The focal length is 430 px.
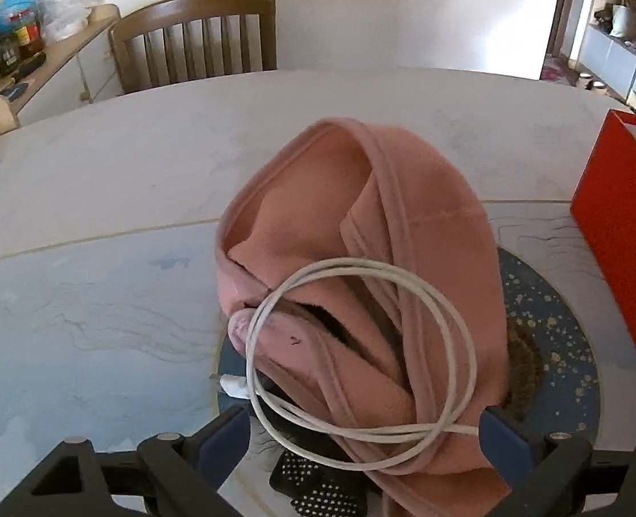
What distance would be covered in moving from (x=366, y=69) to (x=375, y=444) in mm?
498

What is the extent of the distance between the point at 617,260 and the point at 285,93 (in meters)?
0.408

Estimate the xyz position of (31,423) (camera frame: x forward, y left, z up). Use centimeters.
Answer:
(23.1, 20.3, -10.4)

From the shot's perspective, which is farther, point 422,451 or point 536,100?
point 536,100

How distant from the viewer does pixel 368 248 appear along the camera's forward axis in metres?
0.200

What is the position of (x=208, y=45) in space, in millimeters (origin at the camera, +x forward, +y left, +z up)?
(1038, 308, 584)

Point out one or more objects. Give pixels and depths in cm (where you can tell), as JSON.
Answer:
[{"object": "table", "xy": [85, 295], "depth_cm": 30.4}, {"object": "pink garment", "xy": [370, 250], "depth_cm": 20.0}, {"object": "white cable", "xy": [363, 353]}]

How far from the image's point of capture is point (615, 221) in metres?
0.261

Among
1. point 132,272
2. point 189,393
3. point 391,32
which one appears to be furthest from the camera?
point 391,32

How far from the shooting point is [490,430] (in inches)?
4.39

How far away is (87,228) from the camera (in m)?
0.360

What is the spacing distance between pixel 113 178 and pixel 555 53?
3265mm

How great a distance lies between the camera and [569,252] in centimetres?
30.1

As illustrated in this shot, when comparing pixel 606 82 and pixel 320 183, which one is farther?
pixel 606 82

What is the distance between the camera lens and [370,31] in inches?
43.51

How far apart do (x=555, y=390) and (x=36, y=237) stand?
0.464 meters

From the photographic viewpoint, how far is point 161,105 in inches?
20.11

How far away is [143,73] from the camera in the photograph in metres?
1.053
